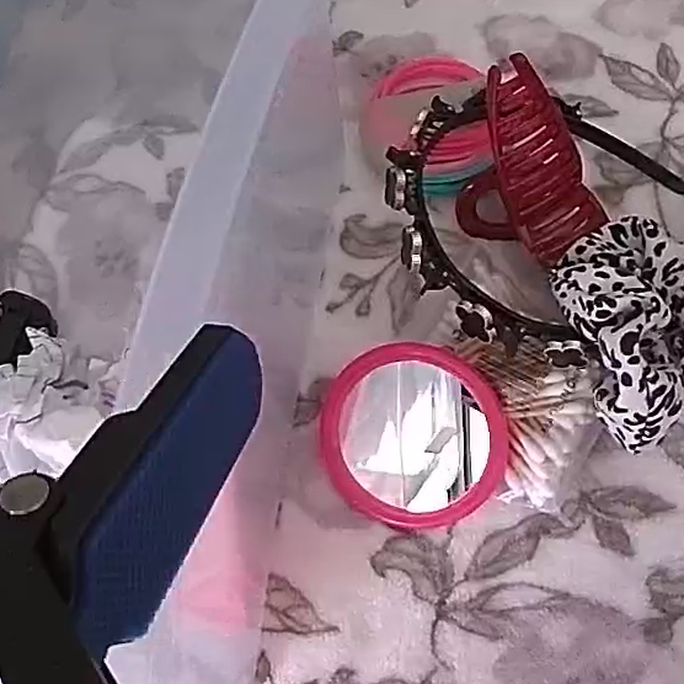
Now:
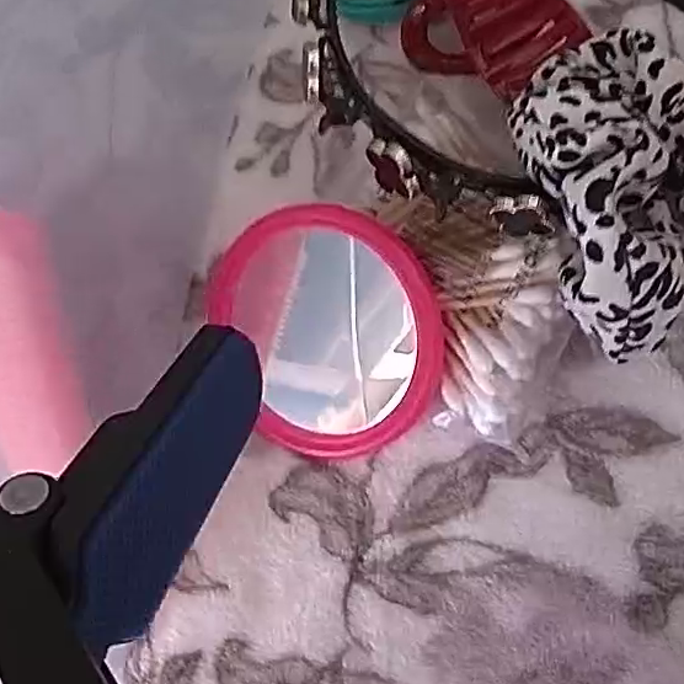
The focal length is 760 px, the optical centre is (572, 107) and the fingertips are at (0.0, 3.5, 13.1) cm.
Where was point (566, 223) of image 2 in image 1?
[601, 359]
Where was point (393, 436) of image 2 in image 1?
[467, 511]
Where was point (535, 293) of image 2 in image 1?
[574, 406]
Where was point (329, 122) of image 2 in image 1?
[426, 286]
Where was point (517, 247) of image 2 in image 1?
[560, 374]
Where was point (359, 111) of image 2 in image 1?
[449, 279]
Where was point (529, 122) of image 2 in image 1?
[572, 288]
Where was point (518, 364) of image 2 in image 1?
[562, 456]
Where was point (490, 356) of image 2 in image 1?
[543, 451]
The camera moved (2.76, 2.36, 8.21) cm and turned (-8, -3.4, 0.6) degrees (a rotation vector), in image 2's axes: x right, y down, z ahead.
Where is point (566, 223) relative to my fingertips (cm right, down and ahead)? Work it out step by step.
Match in image 1: (601, 359)
Lens distortion: small
Corrected for the turn = (601, 359) rotated by (8, 3.4, -0.6) degrees = (647, 246)
Disparity in x = 647 − 566 = 81 px
Pixels from centre = 647 − 572 = 75 px
Depth = (focal length × move right − pixels from centre × move ahead) ÷ disparity = (760 × 2.76 − 75 × 8.21) ÷ 81 = (2097.6 − 615.75) ÷ 81 = 1481.85 ÷ 81 = 18.3 cm
Right of the camera = (x − centre x) × depth ÷ focal length = (566 − 572) × 18.3 ÷ 760 = -0.1 cm
Down from the camera = (y − centre y) × depth ÷ focal length = (223 − 107) × 18.3 ÷ 760 = 2.8 cm
Offset = (right, down, depth) − fingertips = (-0.1, 2.8, 18.3) − (0.0, 3.5, 13.1) = (-0.1, -0.7, 5.2) cm
If I closed now, would that point be between the fingertips? no
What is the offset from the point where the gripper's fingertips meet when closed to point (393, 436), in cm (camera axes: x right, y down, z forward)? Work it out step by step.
Match in image 1: (467, 511)
Lens distortion: large, but it mostly cancels out here
Corrected for the turn = (467, 511) rotated by (8, 3.4, -0.6) degrees = (521, 382)
Disparity in x = 521 − 393 = 128 px
Pixels from centre = 521 − 572 = -51 px
Depth = (focal length × move right − pixels from centre × move ahead) ÷ disparity = (760 × 2.76 − (-51) × 8.21) ÷ 128 = (2097.6 − (-418.71)) ÷ 128 = 2516.31 ÷ 128 = 19.7 cm
Right of the camera ≈ -5.1 cm
Down from the camera ≈ 9.3 cm
Offset = (right, down, depth) − fingertips = (-5.1, 9.3, 19.7) − (0.0, 3.5, 13.1) = (-5.1, 5.8, 6.6) cm
If I closed now, would that point be between the fingertips? no
